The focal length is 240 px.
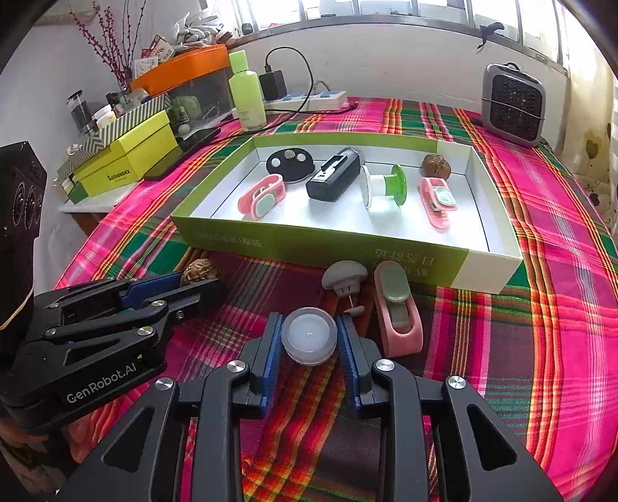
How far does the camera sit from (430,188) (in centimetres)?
16.2

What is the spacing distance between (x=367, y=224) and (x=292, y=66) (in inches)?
22.67

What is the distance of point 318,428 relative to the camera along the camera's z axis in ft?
0.301

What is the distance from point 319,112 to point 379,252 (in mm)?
378

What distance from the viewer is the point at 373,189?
0.554ft

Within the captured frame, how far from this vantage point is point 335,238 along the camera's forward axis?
0.127 m

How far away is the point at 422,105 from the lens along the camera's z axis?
389 mm

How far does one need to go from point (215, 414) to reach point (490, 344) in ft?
0.453

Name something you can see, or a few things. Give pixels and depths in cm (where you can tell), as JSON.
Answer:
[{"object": "power strip", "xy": [312, 101], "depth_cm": 39.5}, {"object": "green bottle", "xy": [246, 92], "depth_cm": 33.1}, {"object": "small grey heater", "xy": [512, 103]}, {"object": "whole mushroom-shaped plug", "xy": [344, 281], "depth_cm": 12.8}, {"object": "clear round lid", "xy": [309, 341]}, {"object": "box", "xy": [262, 197], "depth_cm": 19.3}]

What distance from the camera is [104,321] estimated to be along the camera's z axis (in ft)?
0.243

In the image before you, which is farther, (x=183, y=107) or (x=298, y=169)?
(x=183, y=107)

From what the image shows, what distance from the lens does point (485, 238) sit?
0.146 meters

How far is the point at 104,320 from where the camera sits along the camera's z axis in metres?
0.075

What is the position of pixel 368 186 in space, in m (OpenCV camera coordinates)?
(0.042, -0.046, 0.163)

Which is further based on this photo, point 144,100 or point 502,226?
point 144,100

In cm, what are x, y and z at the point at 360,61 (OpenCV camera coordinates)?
(12.5, -46.5, 44.3)

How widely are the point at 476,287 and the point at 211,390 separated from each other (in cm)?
14.4

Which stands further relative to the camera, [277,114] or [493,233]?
[277,114]
